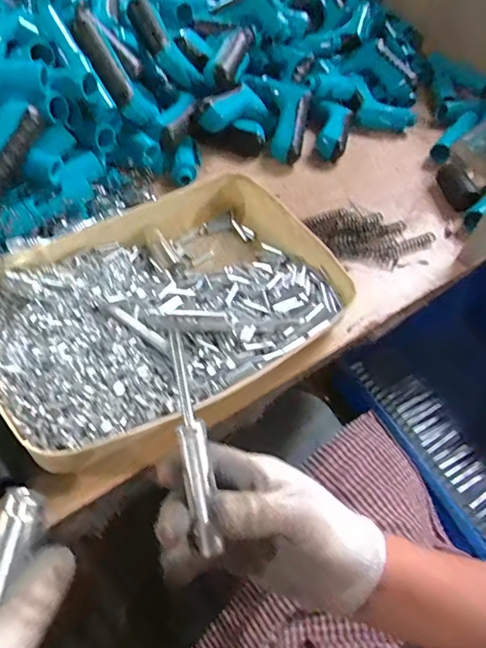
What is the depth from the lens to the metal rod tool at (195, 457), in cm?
28.4
